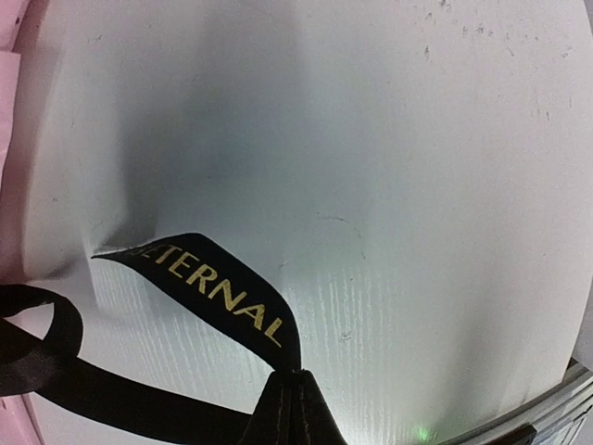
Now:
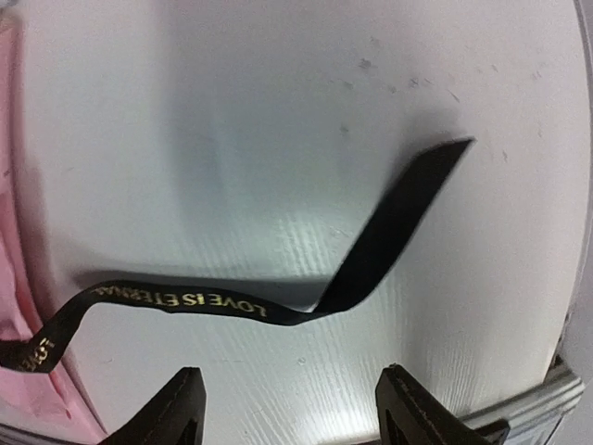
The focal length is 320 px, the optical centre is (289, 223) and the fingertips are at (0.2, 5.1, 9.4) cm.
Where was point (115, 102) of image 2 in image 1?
out of view
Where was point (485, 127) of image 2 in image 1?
[533, 84]
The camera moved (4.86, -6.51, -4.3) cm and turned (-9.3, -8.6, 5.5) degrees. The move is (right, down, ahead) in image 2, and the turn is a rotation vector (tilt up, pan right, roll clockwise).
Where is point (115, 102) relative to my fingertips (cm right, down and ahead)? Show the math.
Same point in image 1: out of view, so can't triangulate
Estimated depth ≈ 14.2 cm
Right of the camera ≈ -9.1 cm
Down from the camera ≈ -6.3 cm
Offset = (right, down, depth) - fingertips = (-9.1, -6.3, 14.2) - (0.2, 5.1, 9.4) = (-9.3, -11.4, 4.8) cm
Between the fingers? no
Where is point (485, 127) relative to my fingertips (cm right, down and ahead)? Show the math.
Same point in image 1: (533, 84)
Lens distortion: too large to triangulate
Estimated depth ≈ 14.4 cm
Right of the camera ≈ 10.4 cm
Down from the camera ≈ -5.1 cm
Offset = (right, down, depth) - fingertips = (10.4, -5.1, 14.4) - (0.2, 5.1, 9.4) = (10.2, -10.2, 5.0) cm
Between the fingers? no
